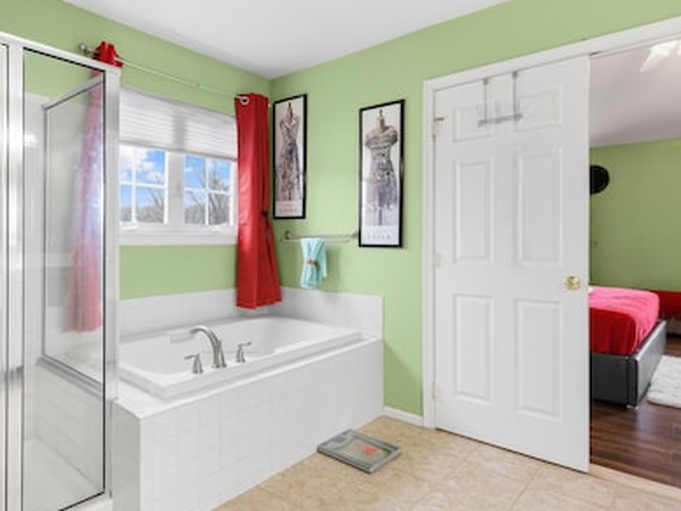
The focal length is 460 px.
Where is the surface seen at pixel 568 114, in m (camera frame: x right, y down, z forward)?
(1.11, -0.71, 2.49)

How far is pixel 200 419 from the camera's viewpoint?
6.30 feet

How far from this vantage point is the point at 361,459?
8.11ft

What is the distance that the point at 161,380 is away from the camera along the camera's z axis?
192 cm

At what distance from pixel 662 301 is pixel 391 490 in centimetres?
502

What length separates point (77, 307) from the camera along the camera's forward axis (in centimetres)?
186

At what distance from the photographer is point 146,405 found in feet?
5.95

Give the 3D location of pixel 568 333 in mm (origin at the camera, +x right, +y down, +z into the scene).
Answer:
(1100, 381, 2522)

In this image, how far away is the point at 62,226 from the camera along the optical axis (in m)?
1.81

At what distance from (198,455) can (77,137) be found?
148cm

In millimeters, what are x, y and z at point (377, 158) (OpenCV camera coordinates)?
(218, -643, 3081)

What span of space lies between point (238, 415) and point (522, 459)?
1531 millimetres

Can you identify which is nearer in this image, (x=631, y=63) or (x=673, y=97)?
(x=631, y=63)

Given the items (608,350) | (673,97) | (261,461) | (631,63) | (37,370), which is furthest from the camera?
(673,97)

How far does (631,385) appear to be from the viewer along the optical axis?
3.36m

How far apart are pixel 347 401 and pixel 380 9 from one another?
2.27m

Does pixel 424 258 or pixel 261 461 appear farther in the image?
pixel 424 258

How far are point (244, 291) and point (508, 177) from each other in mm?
1874

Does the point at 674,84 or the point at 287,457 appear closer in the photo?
the point at 287,457

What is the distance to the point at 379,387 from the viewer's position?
3085mm

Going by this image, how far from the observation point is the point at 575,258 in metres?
2.49

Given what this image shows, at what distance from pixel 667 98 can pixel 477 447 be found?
4308 mm

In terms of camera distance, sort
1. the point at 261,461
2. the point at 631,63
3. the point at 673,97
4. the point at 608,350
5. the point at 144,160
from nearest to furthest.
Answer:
the point at 261,461
the point at 144,160
the point at 608,350
the point at 631,63
the point at 673,97
